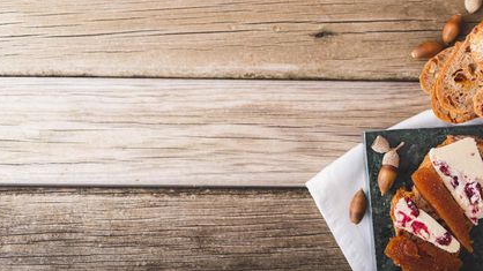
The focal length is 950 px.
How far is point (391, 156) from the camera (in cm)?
79.5
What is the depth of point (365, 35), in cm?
84.4
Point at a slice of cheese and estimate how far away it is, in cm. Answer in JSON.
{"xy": [466, 178], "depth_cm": 77.6}
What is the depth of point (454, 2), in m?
0.842
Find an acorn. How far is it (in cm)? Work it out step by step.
Location: (388, 170)
Opposite edges: (381, 194), (401, 142)
Apparent size = √((401 − 381)² + (194 − 142)²) = 56 px
True size ≈ 4.7 cm
Distance from the camera = focal length × true size / apparent size = 950 × 4.7 / 56 = 79.7 cm
